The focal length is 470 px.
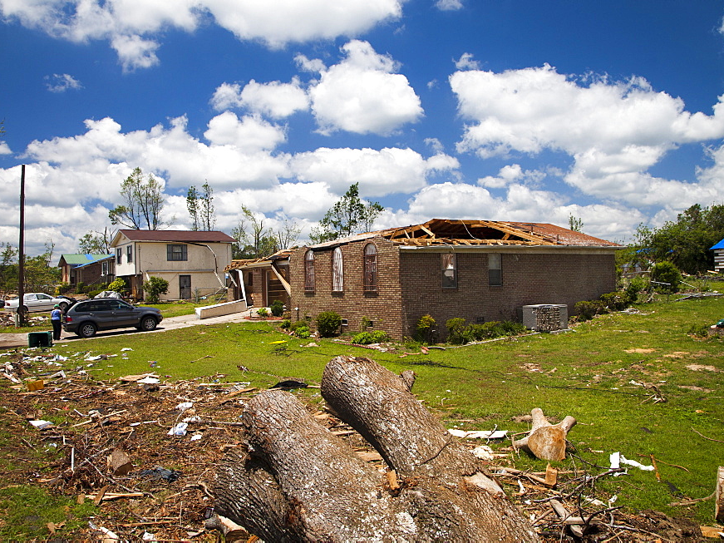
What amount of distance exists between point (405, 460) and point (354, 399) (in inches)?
35.3

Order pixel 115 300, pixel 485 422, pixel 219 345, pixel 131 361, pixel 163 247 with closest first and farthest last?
pixel 485 422, pixel 131 361, pixel 219 345, pixel 115 300, pixel 163 247

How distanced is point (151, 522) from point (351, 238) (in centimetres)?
1357

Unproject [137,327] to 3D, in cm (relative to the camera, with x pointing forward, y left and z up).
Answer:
(2028, 978, -243)

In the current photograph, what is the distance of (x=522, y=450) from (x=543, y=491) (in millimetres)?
1006

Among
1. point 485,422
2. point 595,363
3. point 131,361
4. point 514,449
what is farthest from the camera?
point 131,361

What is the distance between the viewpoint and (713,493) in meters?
4.48

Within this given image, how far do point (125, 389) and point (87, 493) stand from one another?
4.73 metres

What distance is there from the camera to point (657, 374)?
936 cm

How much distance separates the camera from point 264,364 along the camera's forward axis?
12.0 m

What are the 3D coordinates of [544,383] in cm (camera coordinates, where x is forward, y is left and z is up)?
(932, -364, -224)

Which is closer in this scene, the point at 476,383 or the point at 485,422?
the point at 485,422

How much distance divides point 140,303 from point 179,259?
4.36 m

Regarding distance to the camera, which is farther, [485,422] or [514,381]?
[514,381]

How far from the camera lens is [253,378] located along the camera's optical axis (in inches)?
401

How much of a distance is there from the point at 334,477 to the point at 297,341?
12.8m

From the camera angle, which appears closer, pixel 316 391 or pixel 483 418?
pixel 483 418

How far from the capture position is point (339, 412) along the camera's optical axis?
5.16 meters

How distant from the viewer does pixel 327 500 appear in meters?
3.63

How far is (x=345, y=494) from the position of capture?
363 centimetres

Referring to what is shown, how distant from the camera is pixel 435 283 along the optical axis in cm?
1554

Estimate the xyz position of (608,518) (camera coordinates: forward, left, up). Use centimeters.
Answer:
(412, -217, -218)

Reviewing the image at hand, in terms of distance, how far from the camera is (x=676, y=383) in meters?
8.60
